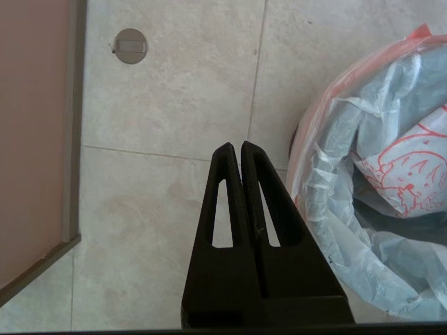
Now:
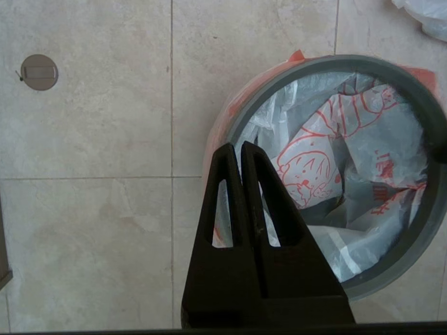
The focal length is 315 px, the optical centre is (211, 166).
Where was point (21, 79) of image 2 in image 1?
[113, 51]
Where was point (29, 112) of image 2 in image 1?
[116, 84]
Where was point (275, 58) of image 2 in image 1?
[374, 49]
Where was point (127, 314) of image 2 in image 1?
[180, 297]
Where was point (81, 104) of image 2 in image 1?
[165, 81]
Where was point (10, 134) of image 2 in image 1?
[96, 103]
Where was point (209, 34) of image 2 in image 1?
[304, 18]
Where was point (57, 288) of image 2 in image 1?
[118, 259]
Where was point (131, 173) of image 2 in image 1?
[203, 155]
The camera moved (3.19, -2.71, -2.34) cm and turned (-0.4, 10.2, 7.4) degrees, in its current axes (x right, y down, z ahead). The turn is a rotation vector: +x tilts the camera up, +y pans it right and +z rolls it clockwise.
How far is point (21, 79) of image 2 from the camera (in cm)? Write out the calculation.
Same point in image 1: (113, 51)
Lens distortion: small
Without the rotation = (113, 51) rotated by (0.4, -10.2, -7.4) degrees = (31, 58)
Shift in y = 58 - 79 = -21 px
Pixels from centre = 58 - 166 = -108 px
Depth = (focal length × move down - pixels from centre × move ahead) / shift = (315 × (-2.71) - (-108) × (-2.34)) / (-21) = (-853.65 - 252.72) / (-21) = -1106.37 / (-21) = 52.7 cm
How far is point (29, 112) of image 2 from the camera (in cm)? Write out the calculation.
Same point in image 1: (116, 84)
Lens distortion: small
Without the rotation = (116, 84) rotated by (0.4, -10.2, -7.4) degrees = (39, 93)
Shift in y = 93 - 112 = -19 px
Pixels from centre = 93 - 166 = -73 px
Depth = (focal length × move down - pixels from centre × move ahead) / shift = (315 × (-2.71) - (-73) × (-2.34)) / (-19) = (-853.65 - 170.82) / (-19) = -1024.47 / (-19) = 53.9 cm
